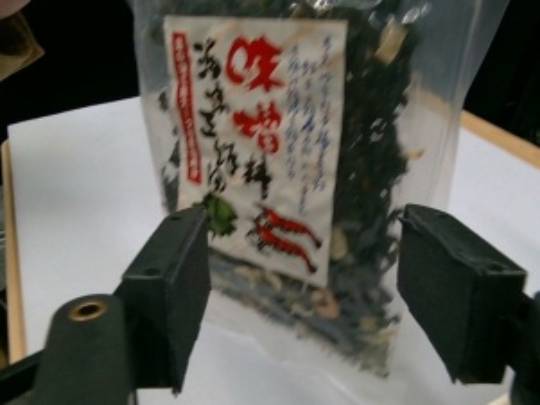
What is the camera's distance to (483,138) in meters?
0.494

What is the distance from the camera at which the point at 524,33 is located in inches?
53.02

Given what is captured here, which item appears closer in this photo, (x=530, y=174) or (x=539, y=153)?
(x=530, y=174)

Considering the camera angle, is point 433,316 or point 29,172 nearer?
point 433,316

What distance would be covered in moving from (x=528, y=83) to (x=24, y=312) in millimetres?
1729

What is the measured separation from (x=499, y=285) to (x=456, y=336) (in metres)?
0.014

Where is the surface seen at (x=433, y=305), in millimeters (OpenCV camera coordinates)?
(37, 23, 87)

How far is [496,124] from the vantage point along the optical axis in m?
1.575

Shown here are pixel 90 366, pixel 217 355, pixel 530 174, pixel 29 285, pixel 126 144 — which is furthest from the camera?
pixel 126 144

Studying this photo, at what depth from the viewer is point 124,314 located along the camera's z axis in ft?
0.216

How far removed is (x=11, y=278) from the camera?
32.8 cm

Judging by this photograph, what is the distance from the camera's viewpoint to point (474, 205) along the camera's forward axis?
0.379 meters

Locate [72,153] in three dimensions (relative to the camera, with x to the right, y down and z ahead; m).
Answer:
(-0.232, -0.058, 0.458)

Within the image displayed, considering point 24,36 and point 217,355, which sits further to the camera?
point 24,36

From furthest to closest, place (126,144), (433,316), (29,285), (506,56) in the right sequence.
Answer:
(506,56), (126,144), (29,285), (433,316)

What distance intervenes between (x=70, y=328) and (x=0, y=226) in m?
1.542

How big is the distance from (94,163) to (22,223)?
0.103 meters

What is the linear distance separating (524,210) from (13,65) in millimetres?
473

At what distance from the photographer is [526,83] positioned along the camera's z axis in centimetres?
146.7

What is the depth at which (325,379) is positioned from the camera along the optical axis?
0.249 metres

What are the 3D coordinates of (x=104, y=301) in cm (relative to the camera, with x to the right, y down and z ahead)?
(-2.8, 1.7, 6.7)

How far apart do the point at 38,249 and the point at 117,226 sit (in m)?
0.068

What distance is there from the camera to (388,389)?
9.55 inches
